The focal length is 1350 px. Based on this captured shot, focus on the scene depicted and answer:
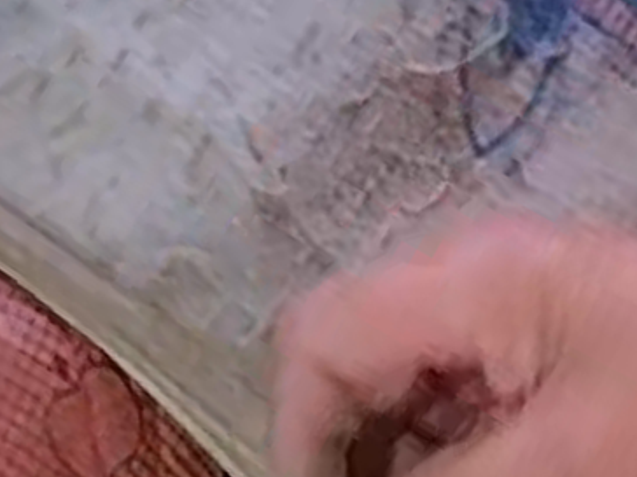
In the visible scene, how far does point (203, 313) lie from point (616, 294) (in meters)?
0.091

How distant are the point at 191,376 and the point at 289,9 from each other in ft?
0.310

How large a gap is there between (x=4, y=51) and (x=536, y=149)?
0.134 metres

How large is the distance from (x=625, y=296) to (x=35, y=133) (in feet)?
0.443

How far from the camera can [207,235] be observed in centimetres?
29.9

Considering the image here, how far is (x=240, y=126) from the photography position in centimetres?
31.1

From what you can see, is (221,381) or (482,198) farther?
(482,198)

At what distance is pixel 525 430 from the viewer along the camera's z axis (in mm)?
252

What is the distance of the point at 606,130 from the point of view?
1.165ft

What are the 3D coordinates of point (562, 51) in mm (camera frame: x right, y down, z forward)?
(62, -48, 352)

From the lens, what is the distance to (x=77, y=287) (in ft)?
0.963

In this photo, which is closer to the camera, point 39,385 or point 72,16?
point 39,385

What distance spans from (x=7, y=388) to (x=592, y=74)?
0.171m

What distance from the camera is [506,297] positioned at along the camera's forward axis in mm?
254

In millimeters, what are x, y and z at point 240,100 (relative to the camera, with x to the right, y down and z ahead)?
(-18, -32, 315)

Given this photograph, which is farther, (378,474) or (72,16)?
(72,16)

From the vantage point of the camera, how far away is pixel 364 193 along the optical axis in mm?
323

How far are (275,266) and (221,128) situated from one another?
0.034 metres

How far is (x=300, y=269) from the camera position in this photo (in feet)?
1.008

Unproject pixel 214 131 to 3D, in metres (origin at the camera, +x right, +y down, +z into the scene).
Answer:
(-0.024, -0.024, 0.309)

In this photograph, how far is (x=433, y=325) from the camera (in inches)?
10.14
